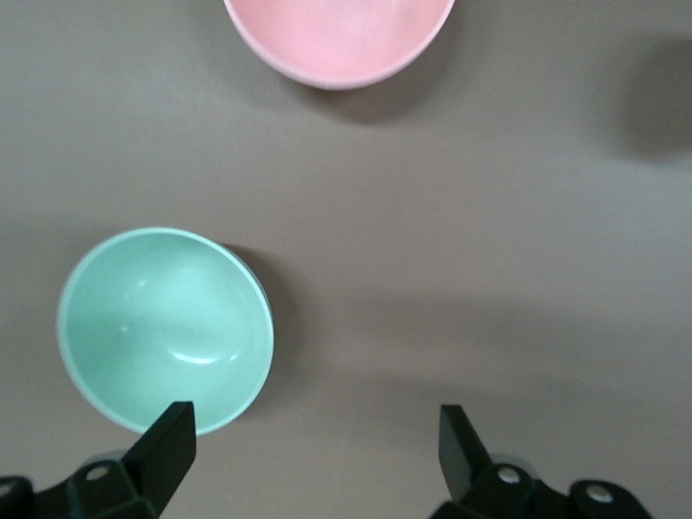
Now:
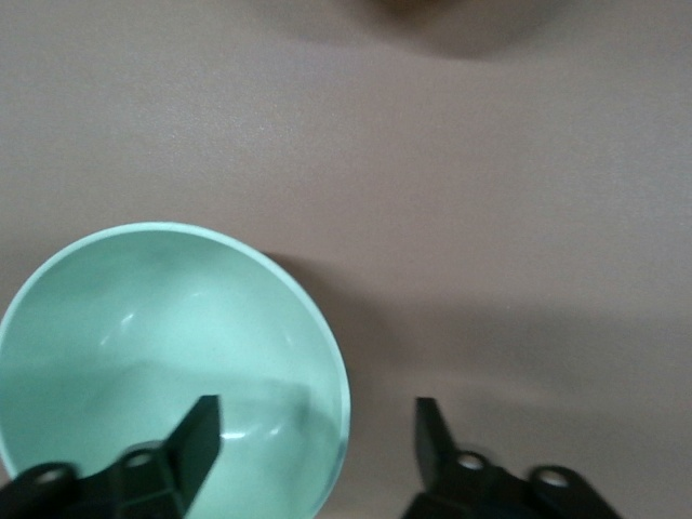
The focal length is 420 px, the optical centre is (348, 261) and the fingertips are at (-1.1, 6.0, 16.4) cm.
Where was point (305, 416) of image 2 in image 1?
[250, 350]
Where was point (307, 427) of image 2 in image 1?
[251, 356]
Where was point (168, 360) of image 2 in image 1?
[166, 312]
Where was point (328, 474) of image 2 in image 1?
[260, 381]
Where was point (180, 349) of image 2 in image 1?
[174, 305]
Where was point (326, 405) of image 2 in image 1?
[262, 344]
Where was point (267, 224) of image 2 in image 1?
[233, 226]
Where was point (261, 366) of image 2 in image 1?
[225, 318]
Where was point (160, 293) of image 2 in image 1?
[162, 268]
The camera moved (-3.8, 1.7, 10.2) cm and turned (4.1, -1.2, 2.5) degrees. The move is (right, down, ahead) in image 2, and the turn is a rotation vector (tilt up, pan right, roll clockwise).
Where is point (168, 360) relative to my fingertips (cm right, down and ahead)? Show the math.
In image 1: (166, 312)
Lens distortion: small
With the camera's turn undone = (166, 312) rotated by (-4.1, 1.2, -2.5) degrees = (177, 350)
Disparity in y = 350 − 360 = -10 px
Pixels from centre = 350 − 261 = 89 px
Depth = (focal length × move down − pixels from centre × move ahead) / disparity = (420 × 1.7 − 89 × 10.2) / (-10) = (714 − 907.8) / (-10) = -193.8 / (-10) = 19.4 cm
Right of the camera = (x − centre x) × depth / focal length = (168 − 348) × 19.4 / 420 = -8.3 cm
Down from the camera = (y − centre y) × depth / focal length = (360 − 261) × 19.4 / 420 = 4.6 cm
From the fingertips = (right, down, depth) − fingertips = (-8.3, 4.6, 19.4) − (-1.1, 6.0, 16.4) = (-7.2, -1.4, 3.0) cm
Between the fingers? no
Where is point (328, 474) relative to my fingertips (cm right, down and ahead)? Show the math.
In image 1: (260, 381)
Lens distortion: small
With the camera's turn undone = (260, 381) rotated by (-4.1, 1.2, -2.5) degrees = (273, 417)
Disparity in y = 417 − 474 = -57 px
Pixels from centre = 417 − 261 = 156 px
Depth = (focal length × move down − pixels from centre × move ahead) / disparity = (420 × 1.7 − 156 × 10.2) / (-57) = (714 − 1591.2) / (-57) = -877.2 / (-57) = 15.4 cm
Right of the camera = (x − centre x) × depth / focal length = (328 − 348) × 15.4 / 420 = -0.7 cm
Down from the camera = (y − centre y) × depth / focal length = (474 − 261) × 15.4 / 420 = 7.8 cm
From the fingertips = (right, down, depth) − fingertips = (-0.7, 7.8, 15.4) − (-1.1, 6.0, 16.4) = (0.4, 1.8, -1.0) cm
Between the fingers? maybe
